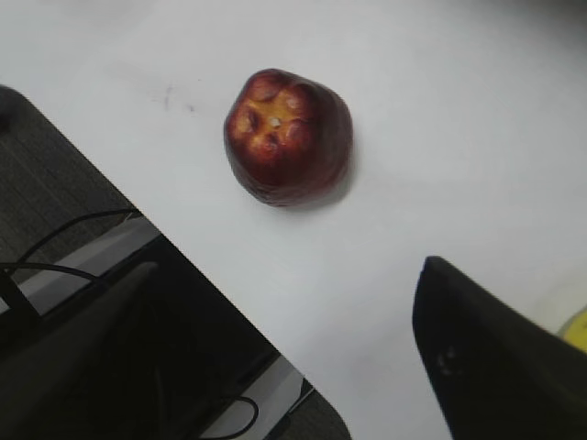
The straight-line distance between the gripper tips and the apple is 10 centimetres.
